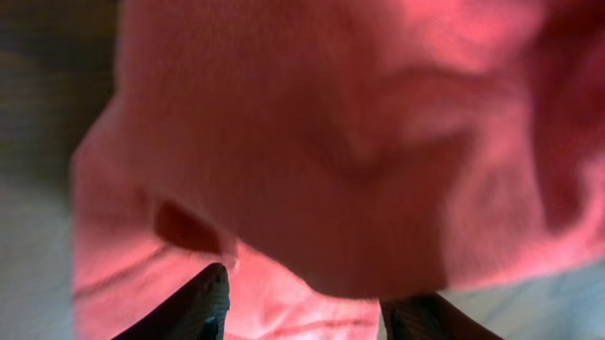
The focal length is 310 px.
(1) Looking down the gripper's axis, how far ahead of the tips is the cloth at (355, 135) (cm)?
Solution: 5.6 cm.
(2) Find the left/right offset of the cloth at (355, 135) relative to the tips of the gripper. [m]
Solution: Right by 0.023 m.
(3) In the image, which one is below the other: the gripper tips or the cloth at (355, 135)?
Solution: The gripper tips.
